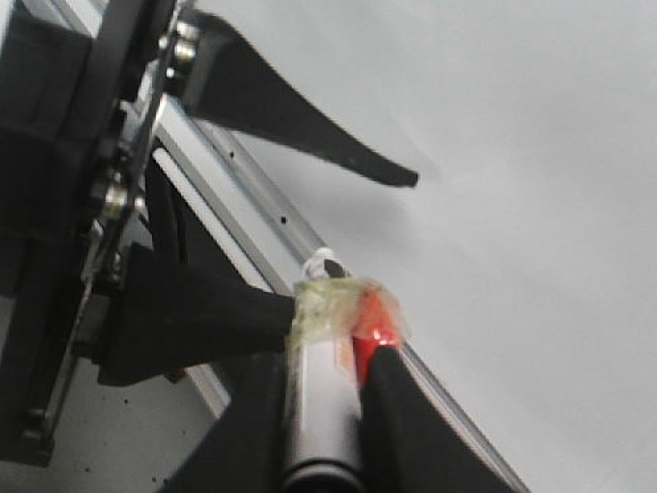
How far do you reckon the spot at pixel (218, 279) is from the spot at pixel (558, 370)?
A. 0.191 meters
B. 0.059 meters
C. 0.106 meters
C.
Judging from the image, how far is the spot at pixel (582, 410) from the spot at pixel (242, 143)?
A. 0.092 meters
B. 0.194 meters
B.
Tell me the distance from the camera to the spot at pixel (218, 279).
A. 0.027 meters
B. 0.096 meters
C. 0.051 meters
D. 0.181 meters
D.
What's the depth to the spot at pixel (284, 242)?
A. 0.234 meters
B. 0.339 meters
B.
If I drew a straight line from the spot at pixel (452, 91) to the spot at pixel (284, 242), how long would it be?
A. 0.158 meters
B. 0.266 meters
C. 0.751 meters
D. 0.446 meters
A.
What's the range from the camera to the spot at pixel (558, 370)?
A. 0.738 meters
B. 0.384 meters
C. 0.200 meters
C.
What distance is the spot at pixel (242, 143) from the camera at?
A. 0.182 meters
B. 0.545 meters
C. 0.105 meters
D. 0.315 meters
D.
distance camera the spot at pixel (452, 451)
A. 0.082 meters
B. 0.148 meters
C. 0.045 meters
A.
